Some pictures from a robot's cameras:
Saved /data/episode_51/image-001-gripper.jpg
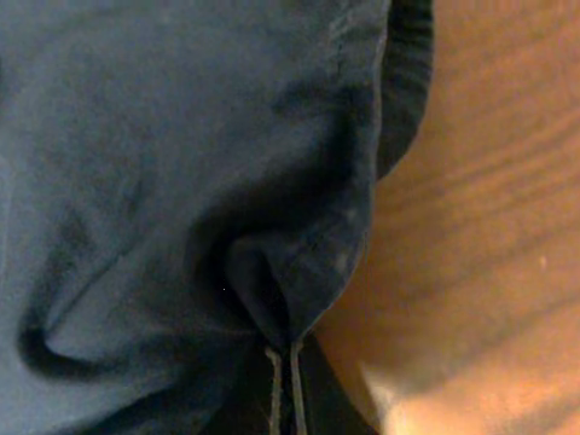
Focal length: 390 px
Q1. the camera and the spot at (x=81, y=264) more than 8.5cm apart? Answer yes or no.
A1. Yes.

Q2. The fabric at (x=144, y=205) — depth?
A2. ~12.1cm.

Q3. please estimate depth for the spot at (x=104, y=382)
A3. ~11.6cm.

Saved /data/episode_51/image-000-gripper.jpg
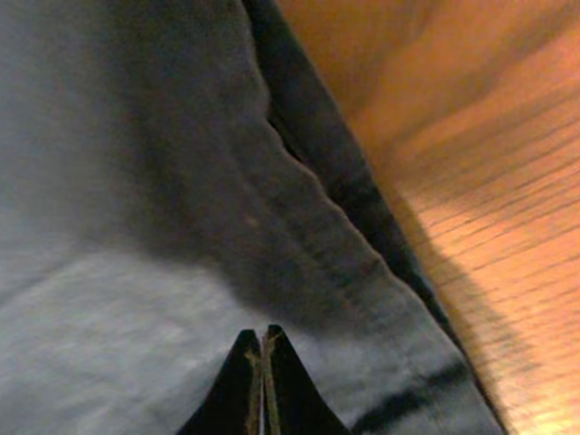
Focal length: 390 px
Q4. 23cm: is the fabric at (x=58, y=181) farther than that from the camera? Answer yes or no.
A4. No.

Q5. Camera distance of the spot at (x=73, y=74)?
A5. ~9.3cm.

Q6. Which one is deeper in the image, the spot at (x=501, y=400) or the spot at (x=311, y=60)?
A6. The spot at (x=501, y=400).

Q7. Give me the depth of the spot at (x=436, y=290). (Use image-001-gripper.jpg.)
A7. ~11.1cm.

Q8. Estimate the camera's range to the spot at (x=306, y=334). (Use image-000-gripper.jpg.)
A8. ~11.3cm.

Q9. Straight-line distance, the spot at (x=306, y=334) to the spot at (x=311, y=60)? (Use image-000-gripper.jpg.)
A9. ~7.3cm.

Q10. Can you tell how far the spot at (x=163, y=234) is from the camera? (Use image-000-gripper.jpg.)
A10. ~10.4cm.

